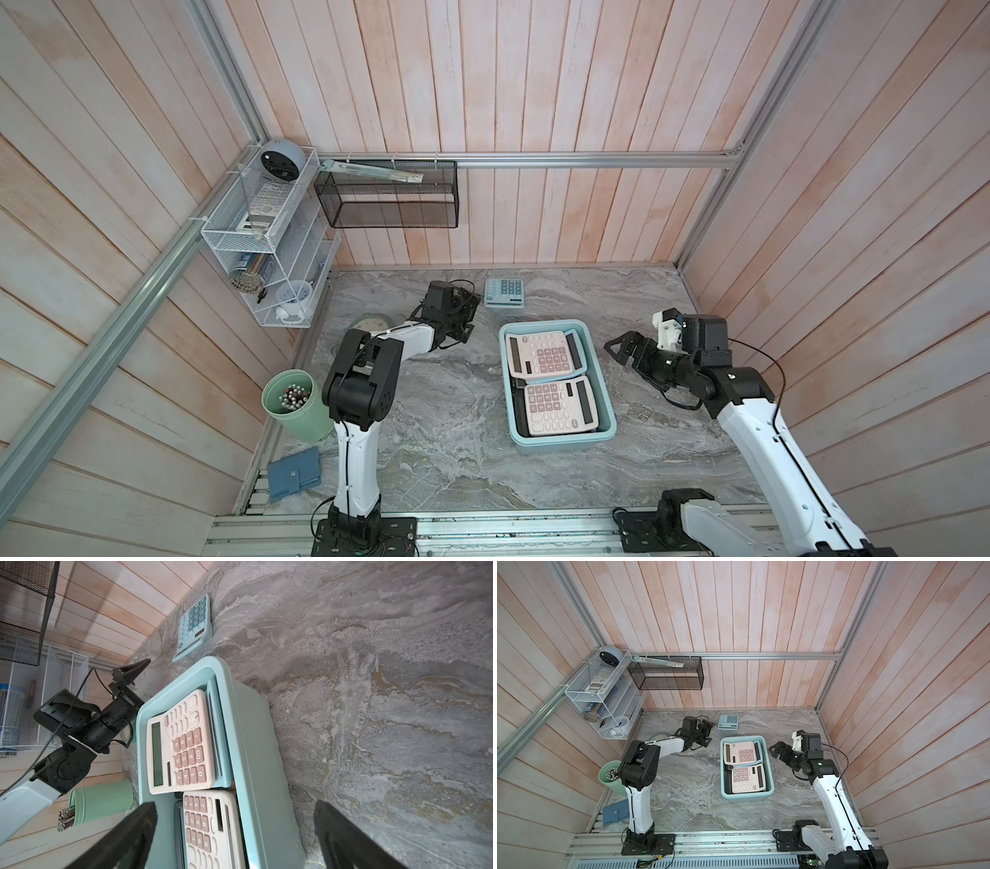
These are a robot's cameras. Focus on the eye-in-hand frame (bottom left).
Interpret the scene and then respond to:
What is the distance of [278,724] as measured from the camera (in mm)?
296

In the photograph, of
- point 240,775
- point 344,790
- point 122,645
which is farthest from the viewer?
point 122,645

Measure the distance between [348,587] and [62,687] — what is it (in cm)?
90.1

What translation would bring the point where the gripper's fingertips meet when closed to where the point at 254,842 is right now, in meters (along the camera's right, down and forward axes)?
(0.014, 0.052, 0.051)

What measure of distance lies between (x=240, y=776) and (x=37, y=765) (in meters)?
0.370

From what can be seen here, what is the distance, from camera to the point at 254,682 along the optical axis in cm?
33.6

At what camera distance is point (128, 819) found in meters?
0.078

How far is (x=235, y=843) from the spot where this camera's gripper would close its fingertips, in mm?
119

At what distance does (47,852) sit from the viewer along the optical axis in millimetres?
551

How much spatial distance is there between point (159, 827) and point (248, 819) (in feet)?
0.651

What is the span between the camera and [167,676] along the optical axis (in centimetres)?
54.3

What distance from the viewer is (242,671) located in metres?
0.357

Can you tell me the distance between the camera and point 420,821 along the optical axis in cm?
18.6

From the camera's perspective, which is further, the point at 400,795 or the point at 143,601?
the point at 143,601

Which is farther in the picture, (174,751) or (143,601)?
(143,601)

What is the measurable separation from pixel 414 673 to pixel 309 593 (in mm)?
183

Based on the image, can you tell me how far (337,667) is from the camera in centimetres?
24.6

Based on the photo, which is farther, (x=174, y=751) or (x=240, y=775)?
(x=174, y=751)

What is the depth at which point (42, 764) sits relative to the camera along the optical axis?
0.299 m

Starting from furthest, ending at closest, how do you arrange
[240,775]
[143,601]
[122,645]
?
[122,645] → [143,601] → [240,775]

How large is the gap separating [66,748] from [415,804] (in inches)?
20.77

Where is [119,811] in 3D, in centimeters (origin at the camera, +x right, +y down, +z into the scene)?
(-40.7, 32.0, 59.8)

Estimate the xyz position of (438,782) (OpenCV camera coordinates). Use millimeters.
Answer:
(212, 68, 180)

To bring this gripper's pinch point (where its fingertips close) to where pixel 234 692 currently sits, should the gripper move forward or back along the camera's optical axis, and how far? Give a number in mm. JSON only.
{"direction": "forward", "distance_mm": 87}

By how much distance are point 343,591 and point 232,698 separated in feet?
0.758

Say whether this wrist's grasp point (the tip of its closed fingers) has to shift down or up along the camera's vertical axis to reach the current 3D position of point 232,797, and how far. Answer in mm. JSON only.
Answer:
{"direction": "down", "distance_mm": 38}

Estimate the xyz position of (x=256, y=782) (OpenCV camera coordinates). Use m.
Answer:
(0.021, 0.068, 0.178)
